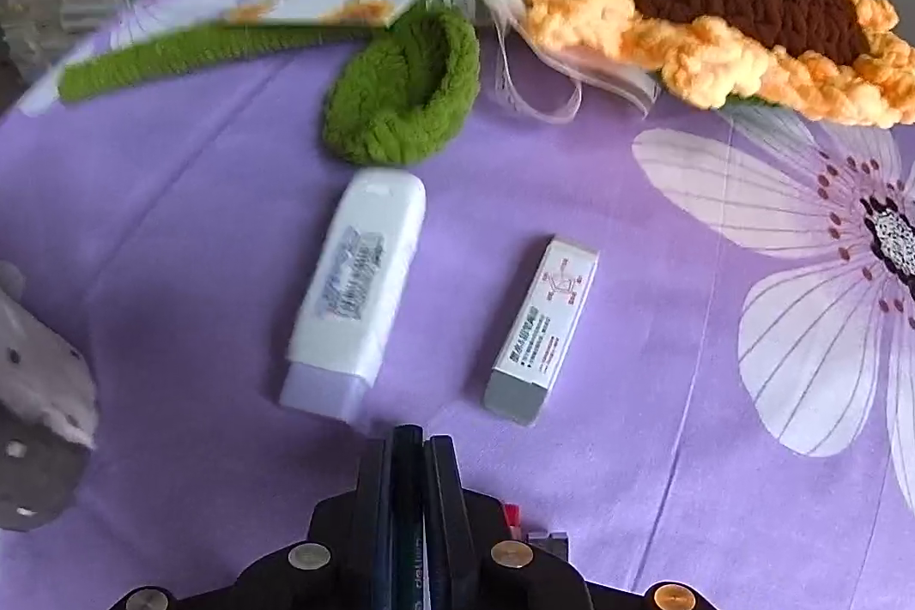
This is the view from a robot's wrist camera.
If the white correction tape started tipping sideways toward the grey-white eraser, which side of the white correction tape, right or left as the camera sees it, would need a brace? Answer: Right.
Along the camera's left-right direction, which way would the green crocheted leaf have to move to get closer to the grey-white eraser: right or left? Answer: Right.
